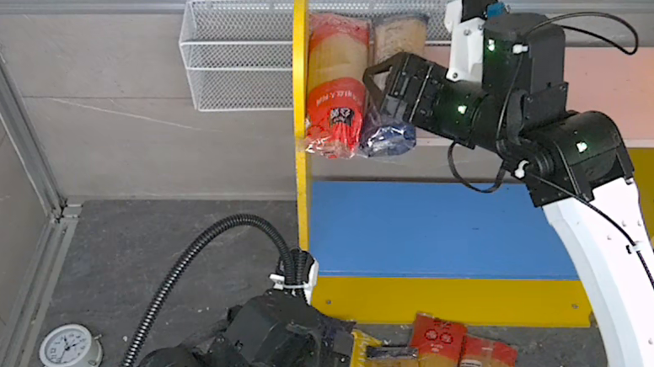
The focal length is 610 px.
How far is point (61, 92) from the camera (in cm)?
107.9
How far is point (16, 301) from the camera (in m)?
1.144
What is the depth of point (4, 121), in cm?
108.0
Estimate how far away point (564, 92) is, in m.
0.543
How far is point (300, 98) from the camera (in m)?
0.697
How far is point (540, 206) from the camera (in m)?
0.546
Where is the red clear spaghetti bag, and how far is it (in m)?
(339, 46), 0.802 m
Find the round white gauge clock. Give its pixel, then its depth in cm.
(67, 351), 96.9 cm
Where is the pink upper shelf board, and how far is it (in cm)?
(640, 87), 79.9 cm
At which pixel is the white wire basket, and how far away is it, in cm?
(220, 38), 99.9 cm
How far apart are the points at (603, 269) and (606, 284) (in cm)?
1.3
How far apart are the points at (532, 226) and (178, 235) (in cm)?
64.3
